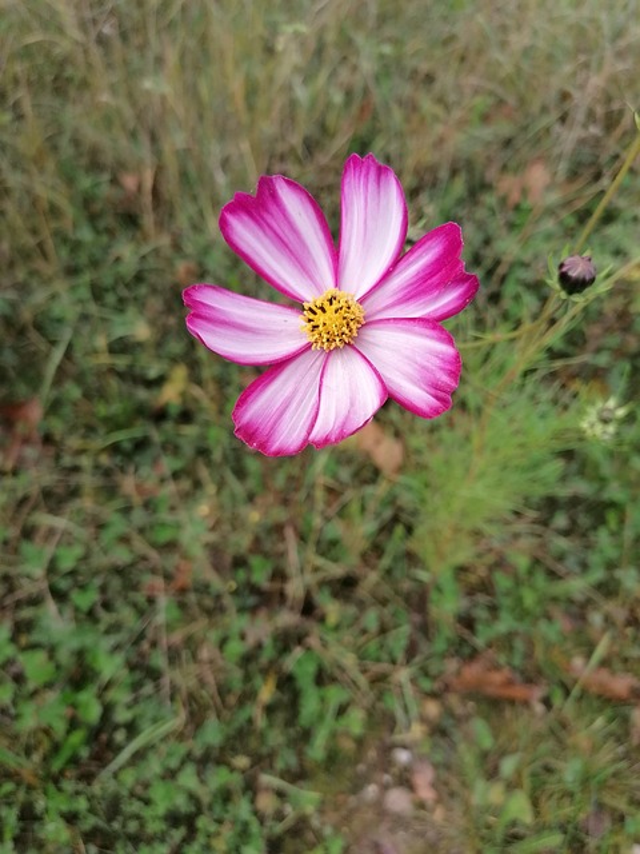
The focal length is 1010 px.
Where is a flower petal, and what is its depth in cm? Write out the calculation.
Location: (370, 224)
Edge pixels: (360, 298), (372, 155)
Size in the image = √((372 - 360)² + (298 - 155)²) = 144 px
Actual size ≈ 3.4 cm
Distance = focal length · actual size / size in the image = 1010 · 3.4 / 144 = 23.8 cm
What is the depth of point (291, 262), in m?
0.247
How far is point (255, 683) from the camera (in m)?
0.359
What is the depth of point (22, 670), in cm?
35.9
